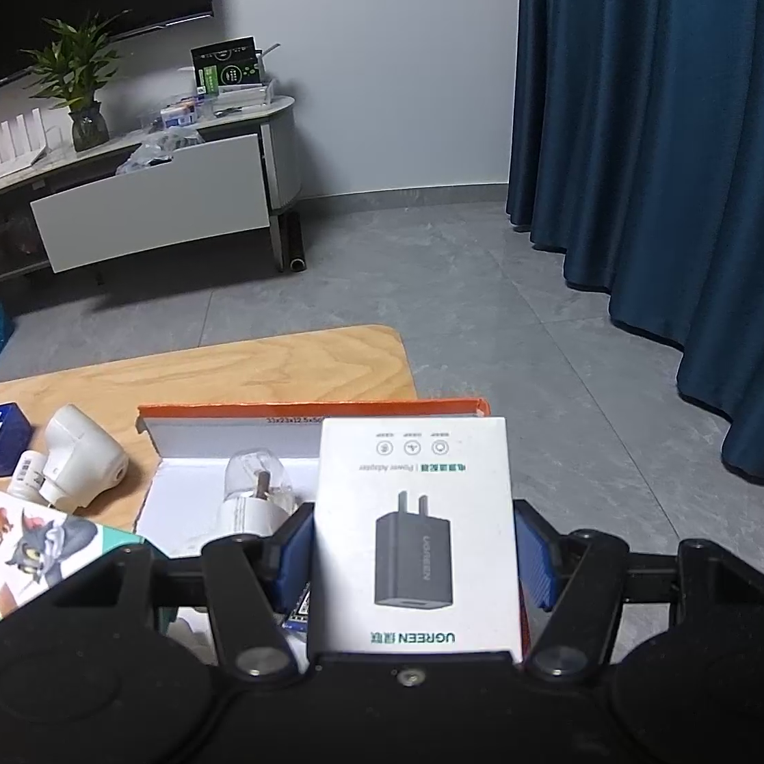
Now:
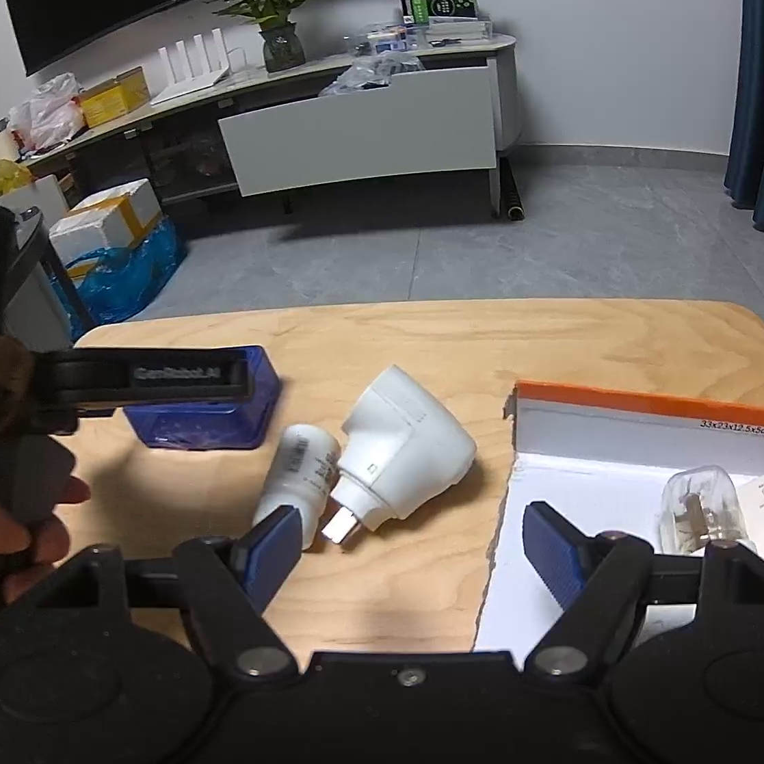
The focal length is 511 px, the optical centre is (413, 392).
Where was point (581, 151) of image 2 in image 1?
[366, 198]
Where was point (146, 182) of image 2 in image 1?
out of view
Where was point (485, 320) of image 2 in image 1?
[167, 367]
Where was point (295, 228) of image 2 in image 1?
[106, 298]
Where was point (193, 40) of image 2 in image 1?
[16, 120]
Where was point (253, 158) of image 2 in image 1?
[62, 237]
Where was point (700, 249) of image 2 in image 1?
[472, 275]
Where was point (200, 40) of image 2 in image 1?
[21, 120]
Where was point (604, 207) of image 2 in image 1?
[382, 249]
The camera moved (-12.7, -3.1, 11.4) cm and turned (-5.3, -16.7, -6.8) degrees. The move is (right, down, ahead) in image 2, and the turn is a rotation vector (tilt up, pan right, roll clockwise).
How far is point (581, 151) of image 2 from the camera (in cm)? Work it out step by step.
In image 1: (366, 198)
Lens distortion: too large to triangulate
Depth by eye ≈ 134.6 cm
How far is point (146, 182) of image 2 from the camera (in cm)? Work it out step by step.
In image 1: out of view, so can't triangulate
Depth by eye ≈ 110.1 cm
